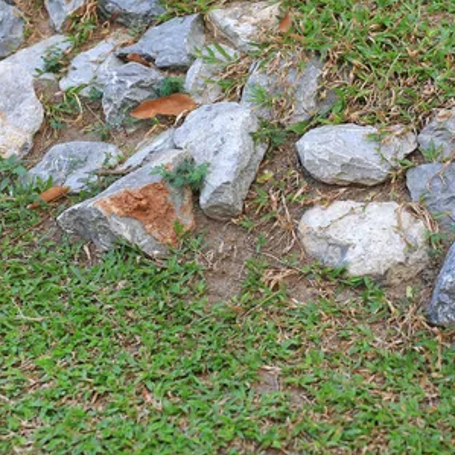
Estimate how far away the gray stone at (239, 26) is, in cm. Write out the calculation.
Edges: (205, 18), (281, 16)
True size ~ 31.9 cm
Apparent size = sqrt((281 - 205)**2 + (18 - 16)**2) = 76 px
Focal length ~ 1000 px
Distance = focal length * true size / apparent size = 1000 * 31.9 / 76 = 419.7 cm
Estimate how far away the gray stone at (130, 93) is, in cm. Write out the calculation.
Edges: (99, 77), (165, 77)
True size ~ 27.2 cm
Apparent size = 165 - 99 = 66 px
Distance = focal length * true size / apparent size = 1000 * 27.2 / 66 = 412.1 cm
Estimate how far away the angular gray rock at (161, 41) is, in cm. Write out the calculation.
Edges: (117, 53), (204, 37)
True size ~ 37.8 cm
Apparent size = sqrt((204 - 117)**2 + (53 - 37)**2) = 88 px
Distance = focal length * true size / apparent size = 1000 * 37.8 / 88 = 429.5 cm
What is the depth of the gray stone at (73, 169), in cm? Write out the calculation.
Edges: (24, 180), (121, 153)
True size ~ 40.5 cm
Apparent size = sqrt((121 - 24)**2 + (180 - 153)**2) = 101 px
Distance = focal length * true size / apparent size = 1000 * 40.5 / 101 = 401.0 cm
